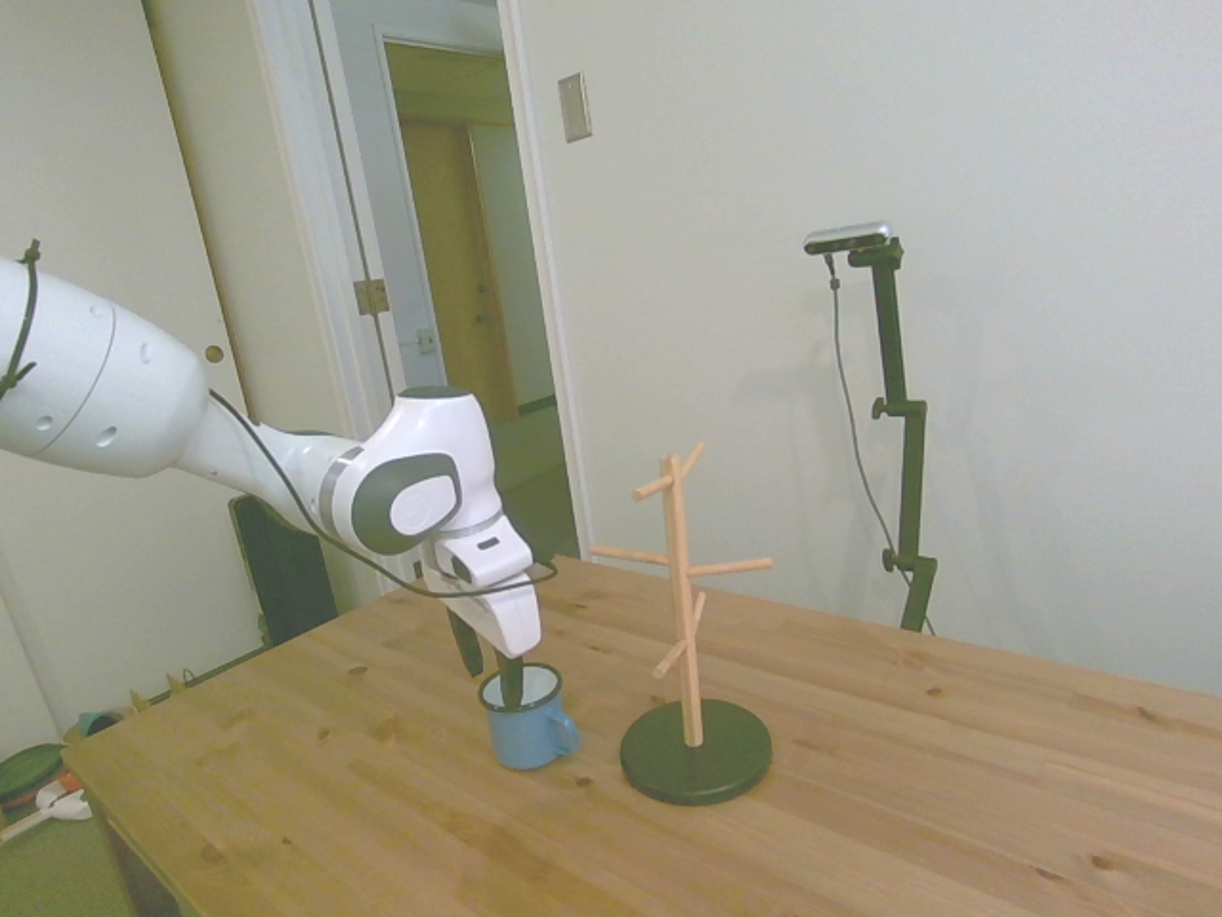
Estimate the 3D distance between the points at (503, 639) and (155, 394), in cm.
37.5
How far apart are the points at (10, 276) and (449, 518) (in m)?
0.36
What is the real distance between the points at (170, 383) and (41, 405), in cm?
7.0
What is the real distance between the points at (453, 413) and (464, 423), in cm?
1.5
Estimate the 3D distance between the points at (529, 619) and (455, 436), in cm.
18.8
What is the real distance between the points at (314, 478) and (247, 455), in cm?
5.8
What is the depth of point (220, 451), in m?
0.63
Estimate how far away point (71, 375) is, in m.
0.44
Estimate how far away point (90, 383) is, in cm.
44.3
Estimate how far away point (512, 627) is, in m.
0.71
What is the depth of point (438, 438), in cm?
68.1
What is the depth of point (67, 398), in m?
0.44
